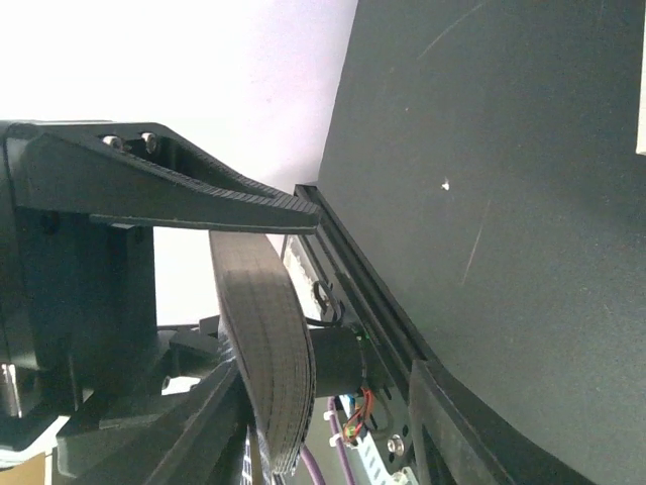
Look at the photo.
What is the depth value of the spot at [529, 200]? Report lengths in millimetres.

approximately 219 millimetres

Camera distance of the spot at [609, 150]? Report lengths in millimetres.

approximately 180 millimetres

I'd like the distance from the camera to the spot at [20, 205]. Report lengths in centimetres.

approximately 10.2 centimetres

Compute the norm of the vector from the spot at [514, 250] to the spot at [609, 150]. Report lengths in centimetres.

approximately 7.0 centimetres

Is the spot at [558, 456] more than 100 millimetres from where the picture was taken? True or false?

true

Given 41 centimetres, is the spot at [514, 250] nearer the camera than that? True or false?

true

